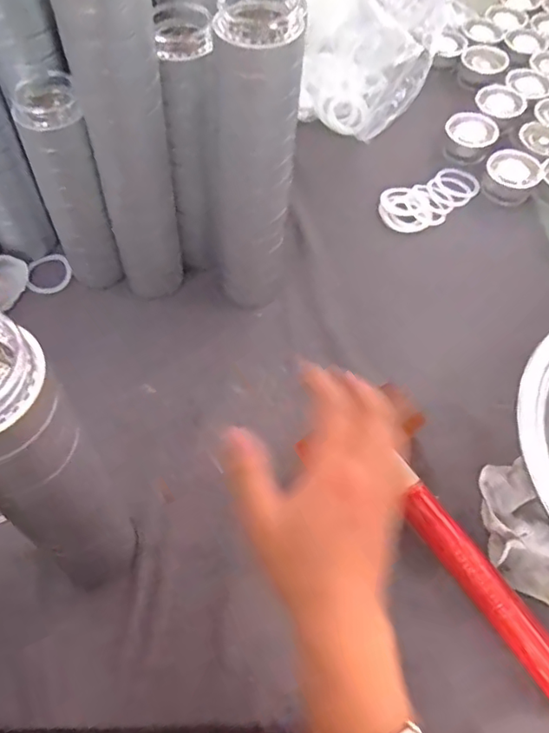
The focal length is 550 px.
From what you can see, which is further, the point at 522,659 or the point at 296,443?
the point at 522,659

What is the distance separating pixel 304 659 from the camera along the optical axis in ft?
1.00

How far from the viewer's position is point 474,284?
66.0cm

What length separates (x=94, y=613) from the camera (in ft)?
1.41

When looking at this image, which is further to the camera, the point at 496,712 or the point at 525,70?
the point at 525,70

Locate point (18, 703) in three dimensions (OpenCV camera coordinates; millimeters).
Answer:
(-191, 251, 386)

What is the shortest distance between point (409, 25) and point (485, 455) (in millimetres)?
626

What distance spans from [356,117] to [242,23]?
397mm

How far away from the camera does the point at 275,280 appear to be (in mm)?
593

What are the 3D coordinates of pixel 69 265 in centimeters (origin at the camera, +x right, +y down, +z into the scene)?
(-22.2, -10.9, 58.7)

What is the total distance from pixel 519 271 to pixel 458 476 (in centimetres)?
27.3

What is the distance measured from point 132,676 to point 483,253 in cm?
57.4

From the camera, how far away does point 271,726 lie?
1.305ft

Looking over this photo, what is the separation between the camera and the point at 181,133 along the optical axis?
1.584ft

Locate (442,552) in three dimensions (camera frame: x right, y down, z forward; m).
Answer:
(0.133, 0.148, 0.439)

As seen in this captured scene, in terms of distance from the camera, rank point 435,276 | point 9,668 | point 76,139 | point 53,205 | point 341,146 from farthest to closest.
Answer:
point 341,146 → point 435,276 → point 53,205 → point 76,139 → point 9,668

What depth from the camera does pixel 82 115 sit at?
44.3 cm

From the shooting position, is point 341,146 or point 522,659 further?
point 341,146

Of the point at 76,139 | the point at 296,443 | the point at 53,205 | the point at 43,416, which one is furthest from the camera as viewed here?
the point at 53,205

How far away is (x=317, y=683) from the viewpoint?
0.30m

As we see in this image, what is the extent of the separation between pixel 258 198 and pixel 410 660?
0.40 m

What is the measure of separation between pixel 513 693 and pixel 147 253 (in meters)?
0.51

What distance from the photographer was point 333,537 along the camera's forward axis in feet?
1.01
